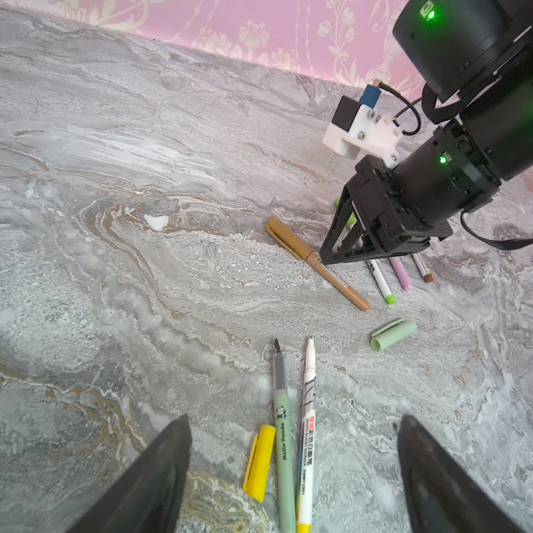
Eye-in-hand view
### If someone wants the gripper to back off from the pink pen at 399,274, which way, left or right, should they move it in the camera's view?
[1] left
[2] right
1

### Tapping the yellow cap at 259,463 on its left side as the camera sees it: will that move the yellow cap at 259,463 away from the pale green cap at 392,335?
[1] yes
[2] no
2

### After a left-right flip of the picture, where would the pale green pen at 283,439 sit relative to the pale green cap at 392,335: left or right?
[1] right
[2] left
1

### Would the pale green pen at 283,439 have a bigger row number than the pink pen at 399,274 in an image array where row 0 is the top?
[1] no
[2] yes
2

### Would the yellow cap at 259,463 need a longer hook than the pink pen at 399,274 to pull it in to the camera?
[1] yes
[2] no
2

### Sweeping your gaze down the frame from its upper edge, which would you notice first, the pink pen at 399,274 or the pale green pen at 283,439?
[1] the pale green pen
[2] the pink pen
2

